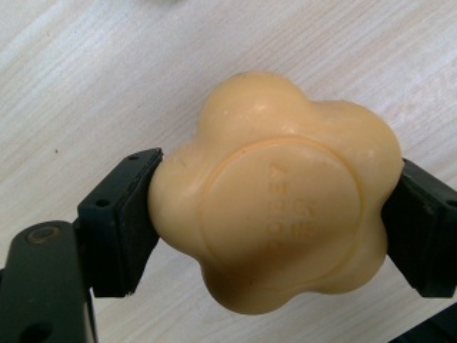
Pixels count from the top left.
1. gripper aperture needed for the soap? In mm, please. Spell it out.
Sixty-six millimetres
